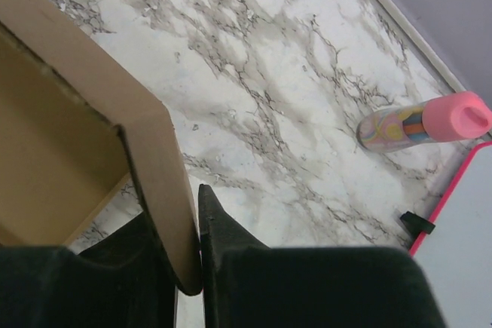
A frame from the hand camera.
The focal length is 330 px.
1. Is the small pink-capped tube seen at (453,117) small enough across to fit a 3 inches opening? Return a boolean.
True
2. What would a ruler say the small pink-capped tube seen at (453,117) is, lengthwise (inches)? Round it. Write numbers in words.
Five inches.
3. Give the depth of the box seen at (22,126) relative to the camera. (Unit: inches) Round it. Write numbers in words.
Twelve inches.
